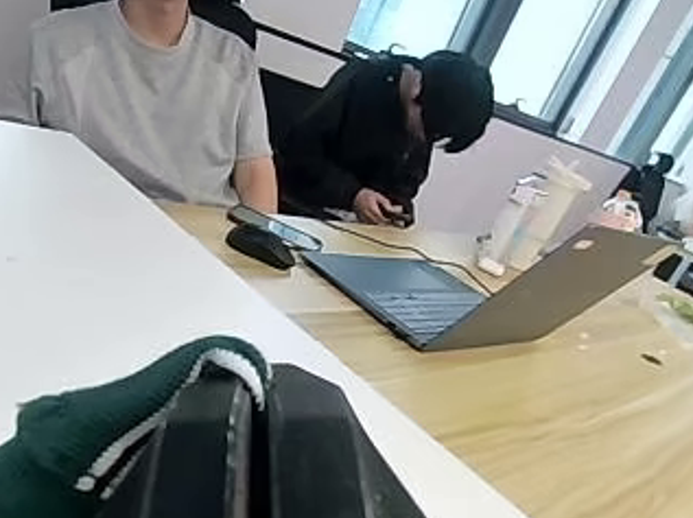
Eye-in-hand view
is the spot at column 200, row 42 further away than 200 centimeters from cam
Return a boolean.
false

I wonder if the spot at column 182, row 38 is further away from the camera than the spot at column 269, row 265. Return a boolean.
true

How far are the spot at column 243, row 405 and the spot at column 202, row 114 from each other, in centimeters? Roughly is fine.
113 centimeters

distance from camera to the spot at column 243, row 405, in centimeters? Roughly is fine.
8 centimeters

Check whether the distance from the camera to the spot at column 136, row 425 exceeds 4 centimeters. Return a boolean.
true

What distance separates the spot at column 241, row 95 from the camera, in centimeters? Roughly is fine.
120 centimeters

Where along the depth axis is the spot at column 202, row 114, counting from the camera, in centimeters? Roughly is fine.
116 centimeters

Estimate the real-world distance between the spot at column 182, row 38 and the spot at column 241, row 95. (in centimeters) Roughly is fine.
13 centimeters

